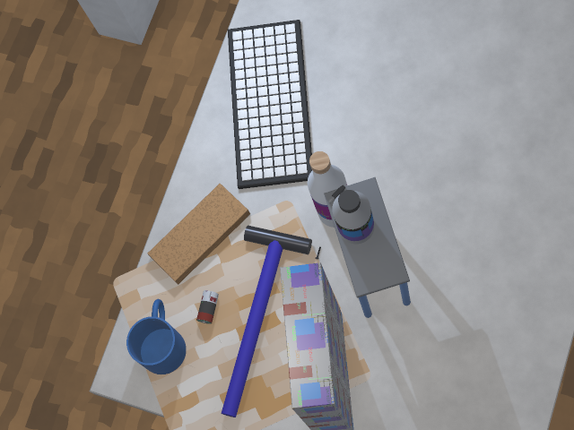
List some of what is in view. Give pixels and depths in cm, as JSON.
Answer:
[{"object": "battery", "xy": [207, 306], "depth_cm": 187.1}, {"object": "bottle", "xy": [353, 217], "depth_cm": 161.1}]

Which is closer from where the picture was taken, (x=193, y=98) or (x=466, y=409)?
(x=466, y=409)

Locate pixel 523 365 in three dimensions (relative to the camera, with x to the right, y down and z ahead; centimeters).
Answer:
(36.9, 23.6, 179.4)

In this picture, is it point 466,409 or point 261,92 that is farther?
point 261,92

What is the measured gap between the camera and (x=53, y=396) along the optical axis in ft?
9.137

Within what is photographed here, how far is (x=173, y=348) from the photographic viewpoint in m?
1.803

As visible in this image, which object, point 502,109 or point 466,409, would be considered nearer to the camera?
point 466,409

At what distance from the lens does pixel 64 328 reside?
9.306 ft

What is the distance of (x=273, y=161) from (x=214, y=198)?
0.389ft

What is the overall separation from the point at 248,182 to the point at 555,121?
1.713 ft

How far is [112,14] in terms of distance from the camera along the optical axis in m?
2.920

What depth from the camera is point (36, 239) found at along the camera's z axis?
292.3cm

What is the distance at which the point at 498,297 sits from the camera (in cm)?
183.4

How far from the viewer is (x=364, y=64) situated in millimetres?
1997

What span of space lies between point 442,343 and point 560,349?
183 millimetres

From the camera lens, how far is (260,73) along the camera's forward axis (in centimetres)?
200.1

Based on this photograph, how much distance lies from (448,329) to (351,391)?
185 millimetres

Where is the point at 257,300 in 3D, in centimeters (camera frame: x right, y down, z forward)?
(-4.7, 13.9, 186.3)
